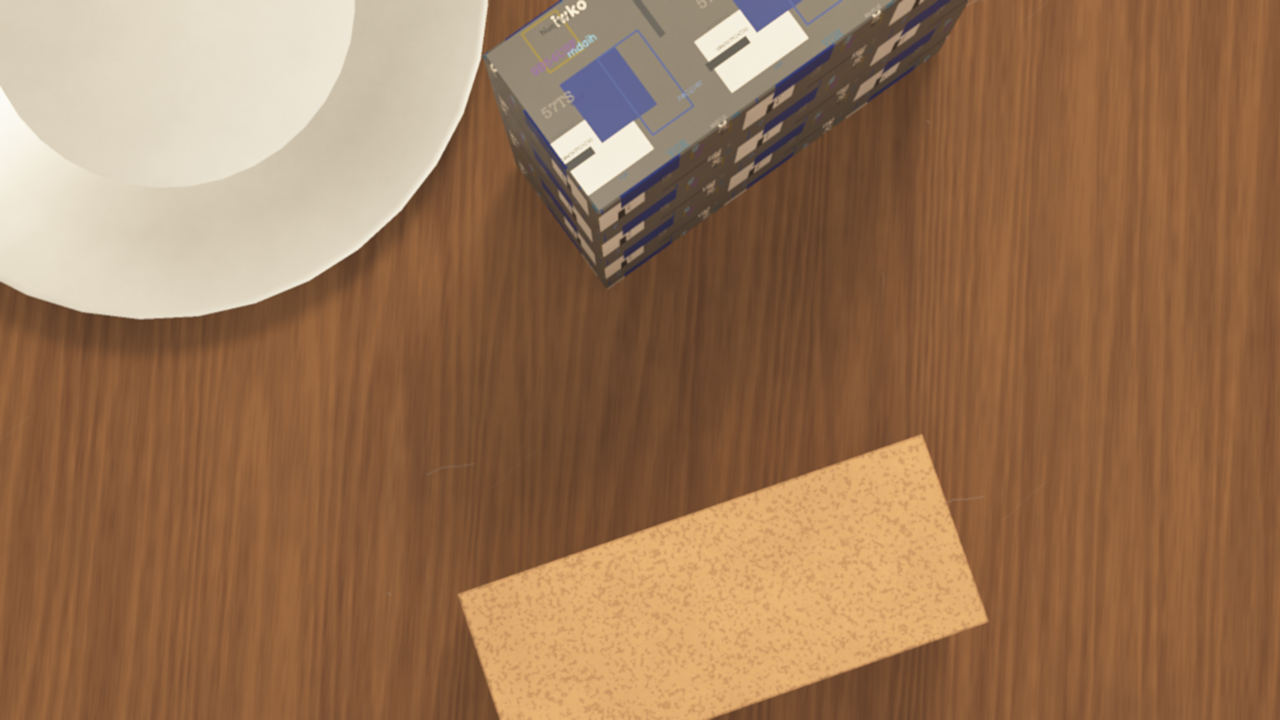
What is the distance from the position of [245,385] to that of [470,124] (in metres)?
0.143

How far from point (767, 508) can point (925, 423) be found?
0.413 ft

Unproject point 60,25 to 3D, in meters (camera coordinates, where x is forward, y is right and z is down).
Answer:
(0.918, -0.242, -0.140)

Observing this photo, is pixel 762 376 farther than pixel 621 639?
Yes

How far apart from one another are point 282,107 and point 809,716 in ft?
1.089

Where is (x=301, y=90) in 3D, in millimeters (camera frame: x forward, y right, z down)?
(916, -141, -112)

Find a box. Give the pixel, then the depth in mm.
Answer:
(732, 599), 804 mm

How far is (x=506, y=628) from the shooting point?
803mm

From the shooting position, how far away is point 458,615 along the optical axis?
0.900m

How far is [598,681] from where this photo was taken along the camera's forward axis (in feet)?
2.629

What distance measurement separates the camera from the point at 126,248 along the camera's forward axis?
2.955ft

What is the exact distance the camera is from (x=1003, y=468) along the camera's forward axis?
2.971 ft

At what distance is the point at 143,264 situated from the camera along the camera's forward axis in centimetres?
89.8

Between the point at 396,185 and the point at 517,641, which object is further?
the point at 396,185

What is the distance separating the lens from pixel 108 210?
35.72 inches

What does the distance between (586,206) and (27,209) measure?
287 millimetres

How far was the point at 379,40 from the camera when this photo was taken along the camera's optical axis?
35.99 inches

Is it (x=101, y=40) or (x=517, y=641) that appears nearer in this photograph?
(x=517, y=641)
